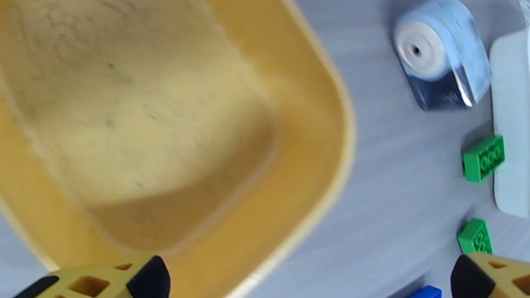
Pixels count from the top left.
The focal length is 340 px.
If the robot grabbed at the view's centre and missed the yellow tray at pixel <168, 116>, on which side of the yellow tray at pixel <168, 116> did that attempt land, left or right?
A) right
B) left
A)
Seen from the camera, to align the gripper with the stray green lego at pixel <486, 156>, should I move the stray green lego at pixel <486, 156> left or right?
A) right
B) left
B)
